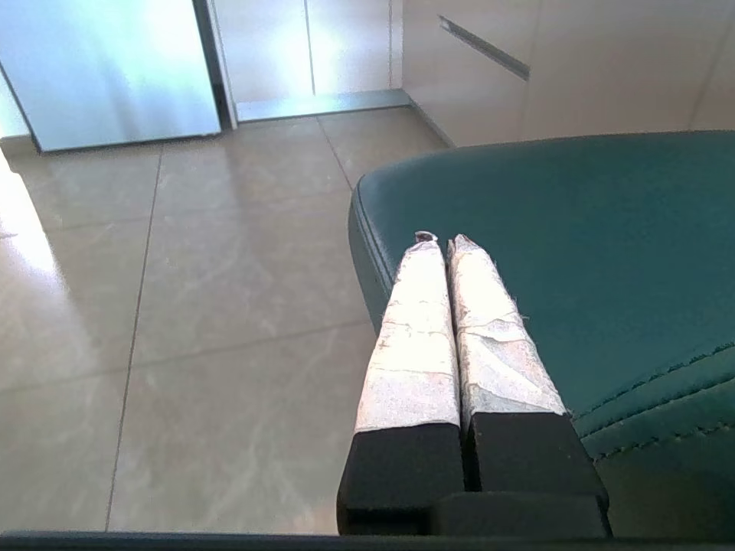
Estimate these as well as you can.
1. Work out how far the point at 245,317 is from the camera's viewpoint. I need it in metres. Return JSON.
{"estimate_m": 1.18}
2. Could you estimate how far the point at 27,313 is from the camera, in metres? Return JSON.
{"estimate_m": 1.19}
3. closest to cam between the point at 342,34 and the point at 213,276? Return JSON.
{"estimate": "point at 213,276"}
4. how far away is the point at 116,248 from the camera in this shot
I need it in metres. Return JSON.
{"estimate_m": 1.40}
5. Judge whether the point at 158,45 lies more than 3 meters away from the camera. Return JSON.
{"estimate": false}
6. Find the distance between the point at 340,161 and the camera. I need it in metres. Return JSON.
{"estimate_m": 1.86}
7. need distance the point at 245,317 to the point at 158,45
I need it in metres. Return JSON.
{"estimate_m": 1.02}
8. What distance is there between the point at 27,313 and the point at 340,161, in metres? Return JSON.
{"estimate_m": 1.09}
